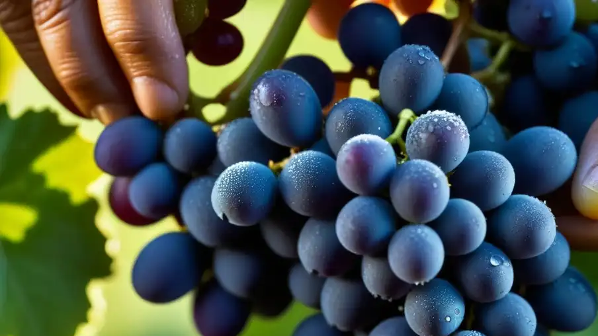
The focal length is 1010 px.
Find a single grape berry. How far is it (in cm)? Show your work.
Position in the image: (286, 108)
Edge pixels: (260, 77), (312, 142)
Span in the image = sqrt((312 - 260)^2 + (142 - 77)^2) = 83 px
Actual span ≈ 2.4 cm
Depth = focal length * actual span / span in the image = 1010 * 2.4 / 83 = 29.2 cm
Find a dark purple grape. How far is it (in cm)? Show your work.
Position in the image: (217, 43)
Edge pixels: (191, 45), (244, 40)
Span in the image = sqrt((244 - 191)^2 + (45 - 40)^2) = 53 px
Actual span ≈ 1.7 cm
Depth = focal length * actual span / span in the image = 1010 * 1.7 / 53 = 32.4 cm
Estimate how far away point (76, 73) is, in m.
0.312
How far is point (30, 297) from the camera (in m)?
0.357
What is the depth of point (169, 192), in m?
0.314
